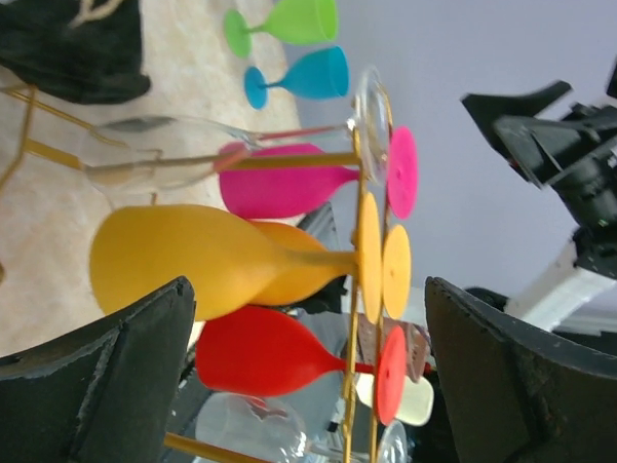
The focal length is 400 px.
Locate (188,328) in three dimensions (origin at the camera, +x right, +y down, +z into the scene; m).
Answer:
(-0.042, 0.034, 0.140)

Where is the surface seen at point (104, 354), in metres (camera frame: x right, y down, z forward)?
(-0.043, 0.026, 0.084)

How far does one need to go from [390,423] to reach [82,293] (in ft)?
1.136

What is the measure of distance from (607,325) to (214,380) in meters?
0.926

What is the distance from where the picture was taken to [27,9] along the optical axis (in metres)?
0.270

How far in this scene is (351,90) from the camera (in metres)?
0.867

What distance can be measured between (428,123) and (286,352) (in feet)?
2.122

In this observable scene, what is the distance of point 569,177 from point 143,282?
423mm

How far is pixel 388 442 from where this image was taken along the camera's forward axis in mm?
307

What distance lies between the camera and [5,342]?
1.202 ft

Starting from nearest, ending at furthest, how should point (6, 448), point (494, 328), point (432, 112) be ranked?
point (6, 448) → point (494, 328) → point (432, 112)

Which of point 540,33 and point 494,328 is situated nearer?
point 494,328

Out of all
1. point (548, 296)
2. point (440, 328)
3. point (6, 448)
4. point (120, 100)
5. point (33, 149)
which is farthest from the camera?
point (548, 296)

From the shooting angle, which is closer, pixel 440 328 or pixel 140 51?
pixel 440 328

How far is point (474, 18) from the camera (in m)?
0.710

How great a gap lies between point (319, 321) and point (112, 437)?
915mm

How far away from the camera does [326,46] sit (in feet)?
2.757

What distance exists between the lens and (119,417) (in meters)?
0.090

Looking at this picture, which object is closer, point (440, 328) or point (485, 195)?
point (440, 328)

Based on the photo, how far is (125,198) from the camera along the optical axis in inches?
18.99

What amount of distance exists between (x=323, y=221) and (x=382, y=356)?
0.718m

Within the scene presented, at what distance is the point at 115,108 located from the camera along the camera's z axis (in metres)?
0.469

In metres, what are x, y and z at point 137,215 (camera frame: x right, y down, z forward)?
(-0.102, -0.010, 0.239)
